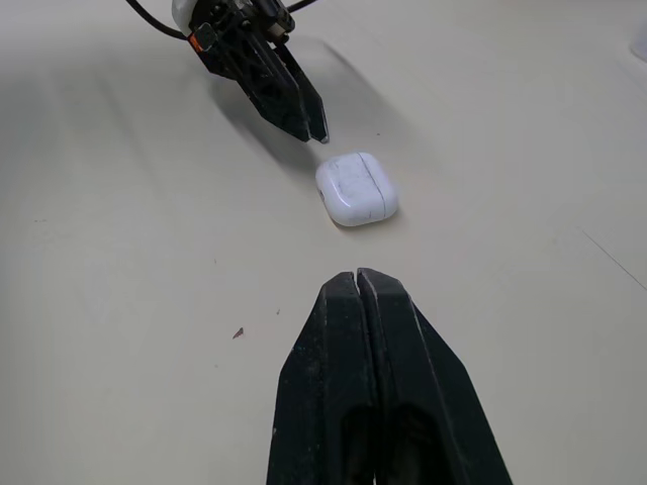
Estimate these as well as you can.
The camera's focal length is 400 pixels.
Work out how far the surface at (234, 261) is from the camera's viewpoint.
The depth is 0.224m.

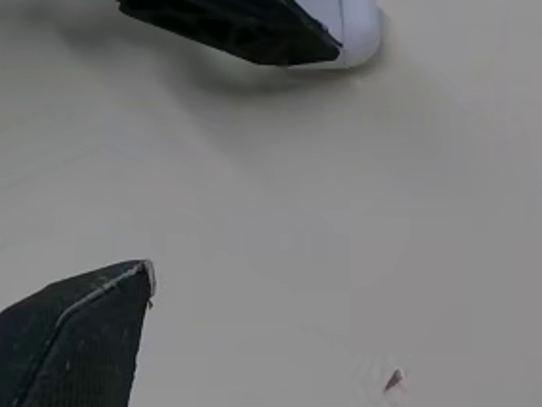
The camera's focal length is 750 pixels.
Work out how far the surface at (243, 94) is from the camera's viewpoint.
The depth is 0.272m.

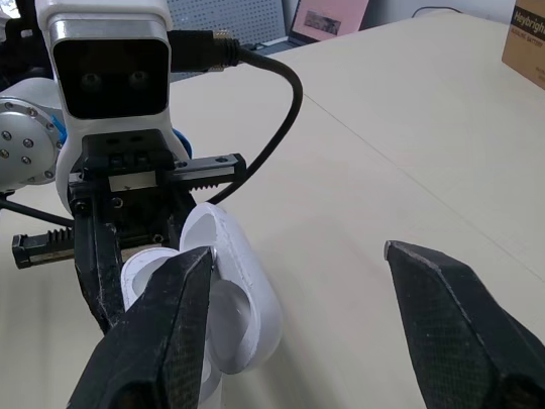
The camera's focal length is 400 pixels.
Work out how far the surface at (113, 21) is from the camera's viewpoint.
The depth is 0.131m.

